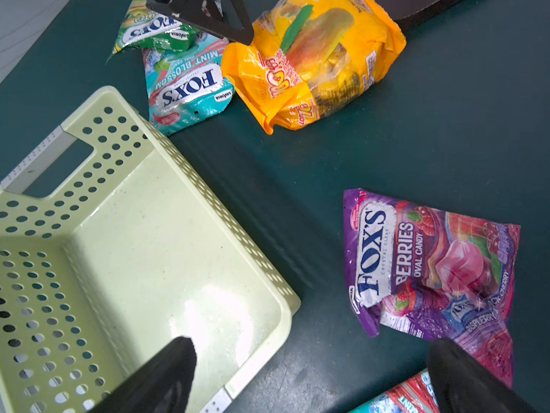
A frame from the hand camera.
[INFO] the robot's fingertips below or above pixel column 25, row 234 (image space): Below
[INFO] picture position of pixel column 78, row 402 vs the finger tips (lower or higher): Lower
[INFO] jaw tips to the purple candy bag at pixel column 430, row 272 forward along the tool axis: 9.4 cm
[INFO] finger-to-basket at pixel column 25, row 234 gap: 38.3 cm
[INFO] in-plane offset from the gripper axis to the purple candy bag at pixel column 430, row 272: Right 9.7 cm; down 3.9 cm
